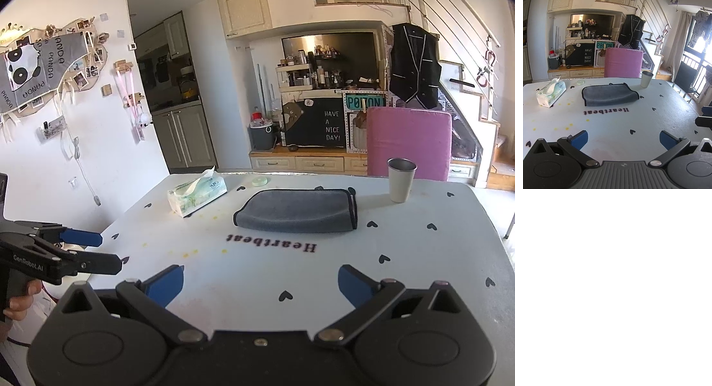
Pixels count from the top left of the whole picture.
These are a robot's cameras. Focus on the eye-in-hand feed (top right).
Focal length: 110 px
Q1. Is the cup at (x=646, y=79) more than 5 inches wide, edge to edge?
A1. no

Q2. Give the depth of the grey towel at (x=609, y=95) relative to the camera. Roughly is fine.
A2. Close to 23 inches.

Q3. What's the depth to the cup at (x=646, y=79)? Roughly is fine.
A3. Estimated at 28 inches.

